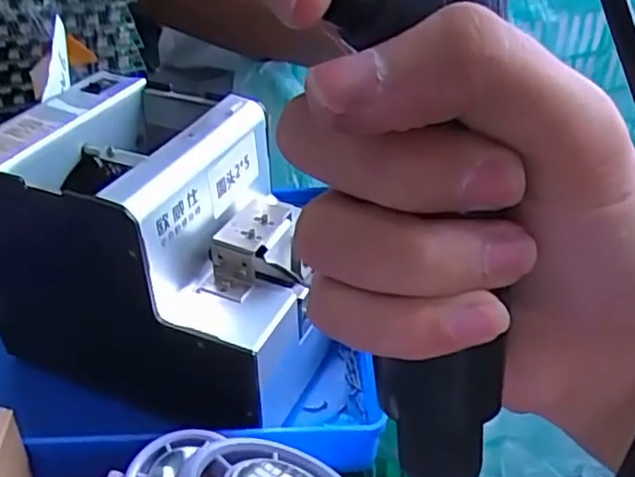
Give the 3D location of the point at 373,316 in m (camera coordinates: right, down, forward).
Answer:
(0.012, 0.016, 0.138)

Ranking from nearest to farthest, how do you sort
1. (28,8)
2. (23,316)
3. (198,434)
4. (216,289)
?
(198,434) → (216,289) → (23,316) → (28,8)

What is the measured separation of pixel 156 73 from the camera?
0.999 m

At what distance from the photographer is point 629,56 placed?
164mm

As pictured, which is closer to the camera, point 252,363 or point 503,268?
point 503,268

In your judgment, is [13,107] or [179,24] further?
[179,24]

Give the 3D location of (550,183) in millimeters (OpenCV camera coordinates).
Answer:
(45, -11, 128)

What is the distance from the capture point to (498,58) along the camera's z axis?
0.113 m

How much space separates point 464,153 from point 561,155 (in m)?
0.018

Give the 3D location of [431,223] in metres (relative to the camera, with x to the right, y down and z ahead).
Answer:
(0.023, -0.003, 0.131)

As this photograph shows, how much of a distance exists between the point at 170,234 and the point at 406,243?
21.3cm

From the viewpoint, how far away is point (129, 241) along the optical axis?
0.301 meters

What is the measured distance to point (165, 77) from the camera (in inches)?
38.87

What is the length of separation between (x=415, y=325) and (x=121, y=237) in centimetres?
20.2

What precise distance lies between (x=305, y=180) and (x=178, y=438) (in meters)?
0.301

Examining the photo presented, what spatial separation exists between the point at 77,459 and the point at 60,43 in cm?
26.4

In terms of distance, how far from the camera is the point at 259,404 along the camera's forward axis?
0.326m

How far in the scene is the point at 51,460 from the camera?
33.0 centimetres

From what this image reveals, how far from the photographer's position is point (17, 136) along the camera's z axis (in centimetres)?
34.6

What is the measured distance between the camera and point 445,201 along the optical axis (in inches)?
5.09

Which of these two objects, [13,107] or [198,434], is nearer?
[198,434]

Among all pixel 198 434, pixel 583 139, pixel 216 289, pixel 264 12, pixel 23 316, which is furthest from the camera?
pixel 264 12

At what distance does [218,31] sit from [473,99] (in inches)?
24.25
